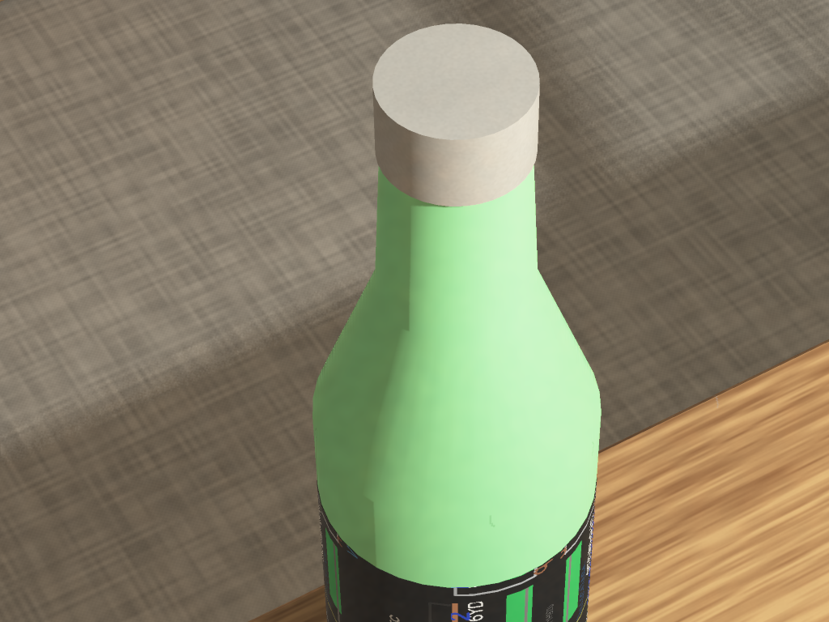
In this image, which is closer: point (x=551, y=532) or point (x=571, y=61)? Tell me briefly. Closer: point (x=551, y=532)
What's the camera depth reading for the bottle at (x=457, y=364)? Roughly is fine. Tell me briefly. Roughly 474 millimeters from the viewpoint.
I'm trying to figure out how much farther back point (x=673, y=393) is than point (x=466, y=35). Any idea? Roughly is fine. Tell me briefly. Roughly 1025 millimeters.
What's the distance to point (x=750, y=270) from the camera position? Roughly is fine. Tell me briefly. Approximately 1537 millimeters.
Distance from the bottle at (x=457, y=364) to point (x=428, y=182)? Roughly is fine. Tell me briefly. Around 47 millimeters, point to point.
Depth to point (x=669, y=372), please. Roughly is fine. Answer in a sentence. I'd estimate 1485 millimeters.
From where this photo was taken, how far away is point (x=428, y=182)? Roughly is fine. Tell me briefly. About 441 millimeters from the camera.
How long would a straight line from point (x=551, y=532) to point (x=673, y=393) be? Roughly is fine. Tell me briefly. Around 976 millimeters, point to point.
